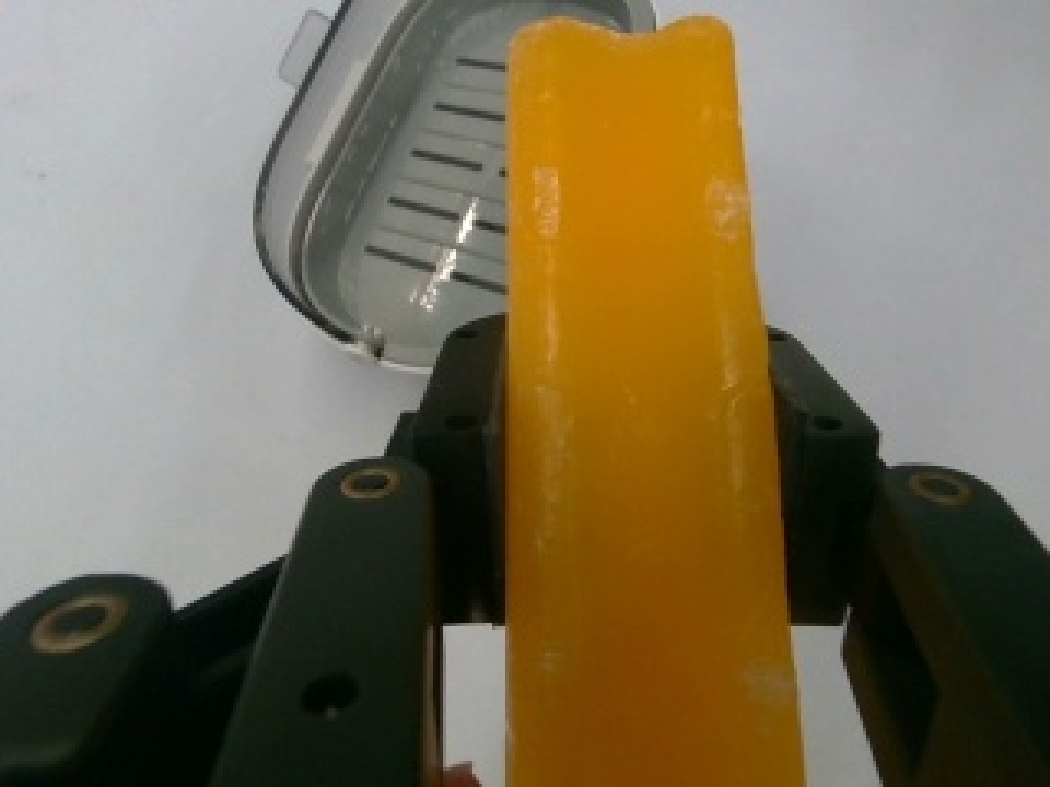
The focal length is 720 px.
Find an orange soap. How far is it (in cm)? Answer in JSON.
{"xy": [648, 627], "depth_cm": 7.9}
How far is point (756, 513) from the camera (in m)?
0.083
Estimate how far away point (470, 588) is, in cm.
8.5
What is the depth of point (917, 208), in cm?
23.0
